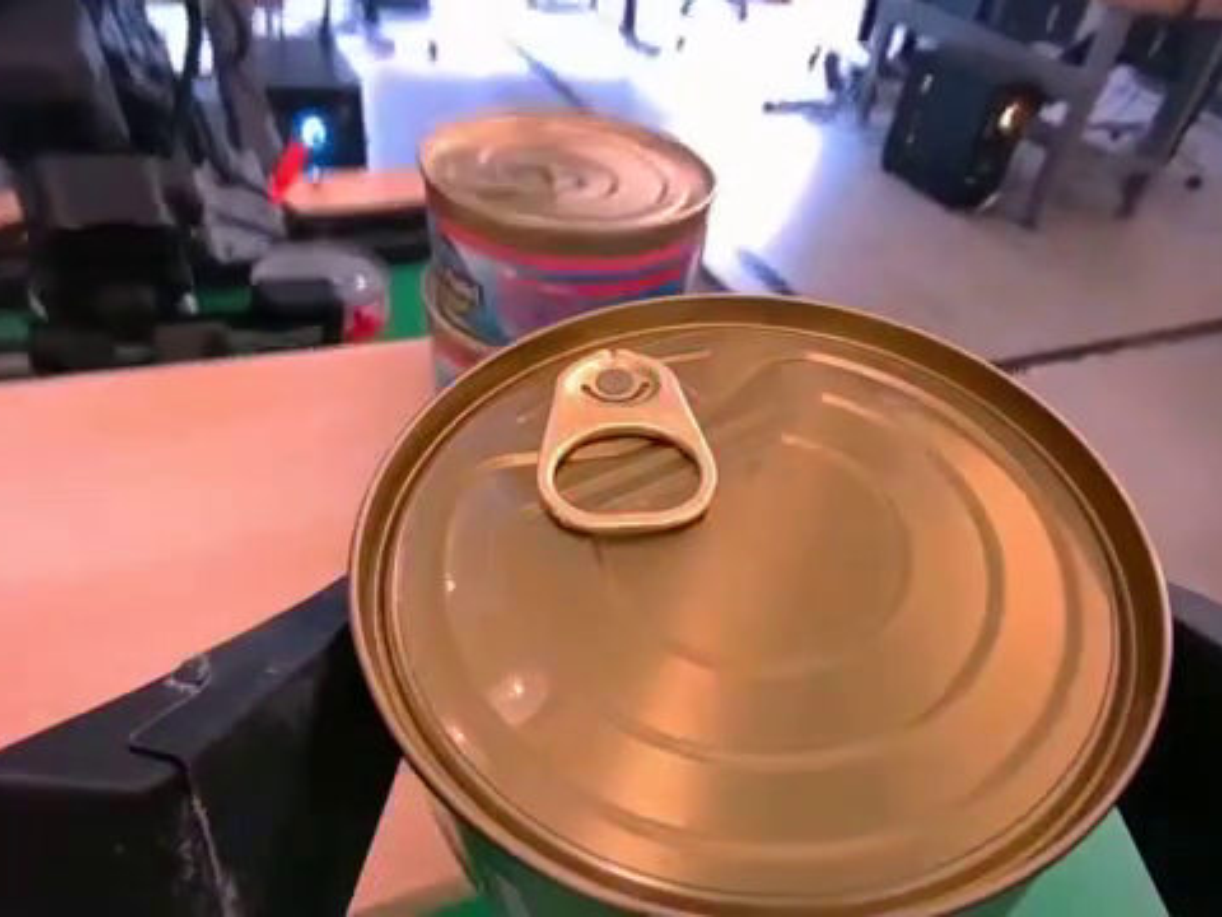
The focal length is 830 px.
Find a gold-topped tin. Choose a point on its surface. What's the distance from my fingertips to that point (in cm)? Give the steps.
Where the fingertips would meet: pixel (758, 601), depth ≈ 10.9 cm
Gold-topped tin: pixel (754, 599), depth ≈ 8.6 cm
Forward = object depth - fingertip depth = 8.6 - 10.9 = -2.3 cm
Right of the fingertips ≈ -0.3 cm
Down from the fingertips ≈ -0.4 cm
Straight-line distance = sqrt(forward^2 + right^2 + down^2) = sqrt((-2.3)^2 + (-0.3)^2 + (-0.4)^2) = 2.4 cm
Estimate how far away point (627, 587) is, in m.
0.087
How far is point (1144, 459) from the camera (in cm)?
213.1
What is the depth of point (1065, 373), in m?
2.426
